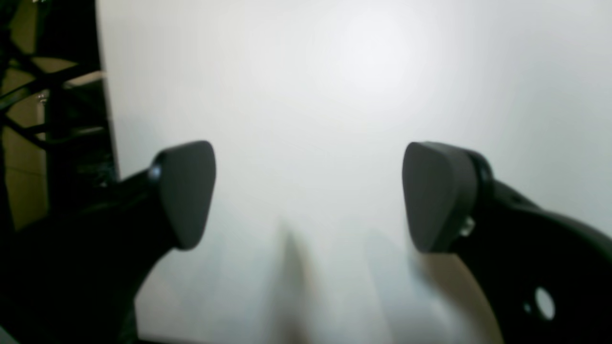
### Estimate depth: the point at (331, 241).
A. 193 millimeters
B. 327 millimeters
A.

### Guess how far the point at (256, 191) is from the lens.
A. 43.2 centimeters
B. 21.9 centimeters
B.

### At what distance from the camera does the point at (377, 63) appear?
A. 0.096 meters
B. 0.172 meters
B.

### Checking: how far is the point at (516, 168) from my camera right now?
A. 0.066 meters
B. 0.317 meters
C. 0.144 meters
C.

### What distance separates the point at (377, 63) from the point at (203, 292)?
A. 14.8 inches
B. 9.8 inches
B.

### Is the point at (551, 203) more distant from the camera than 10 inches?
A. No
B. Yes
A.

